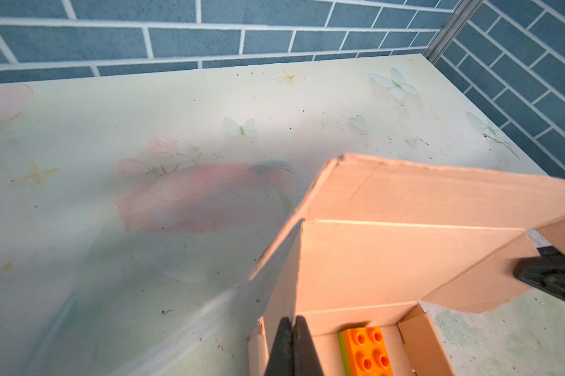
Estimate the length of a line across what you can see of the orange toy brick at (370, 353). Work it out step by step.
Real size ≈ 3.7 cm
Opposite edges: (343, 359), (386, 350)
Size in pixels = √((386 - 343)² + (359 - 350)²) = 44 px
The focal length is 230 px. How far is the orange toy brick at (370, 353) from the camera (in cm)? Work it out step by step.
Distance = focal length · real size / size in pixels = 230 · 3.7 / 44 = 19.3 cm
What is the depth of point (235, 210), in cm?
23.7
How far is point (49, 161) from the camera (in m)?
0.21
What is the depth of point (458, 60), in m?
0.62
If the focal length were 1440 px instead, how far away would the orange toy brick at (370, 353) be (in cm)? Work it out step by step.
Distance = focal length · real size / size in pixels = 1440 · 3.7 / 44 = 121.1 cm
